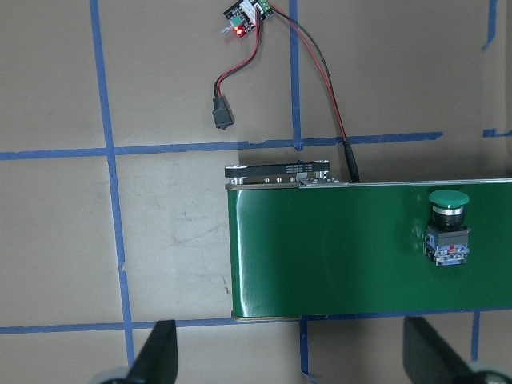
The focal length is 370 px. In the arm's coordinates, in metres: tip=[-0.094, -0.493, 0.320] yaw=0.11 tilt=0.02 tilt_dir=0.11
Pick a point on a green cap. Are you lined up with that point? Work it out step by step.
Green cap: at (449, 199)
Spot straight below the gripper: (267, 219)
Gap right in the image ~ 0.192 m
Gap up in the image ~ 0.020 m
Image right, in the arm's axes = (cos(yaw), sin(yaw)) = (cos(0.11), sin(0.11)) = (0.994, 0.110)
Image up, in the arm's axes = (-sin(yaw), cos(yaw)) = (-0.110, 0.994)
Move = gap right * image right + gap up * image up = 0.192 * (0.994, 0.110) + 0.020 * (-0.110, 0.994) = (0.189, 0.041) m
Target = tip + move = (-0.094, -0.493) + (0.189, 0.041) = (0.095, -0.452) m
Distance to move = sqrt(0.189**2 + 0.041**2) = 0.193 m
Lined up (within 0.02 m)? 0.193 >= 0.02, so no
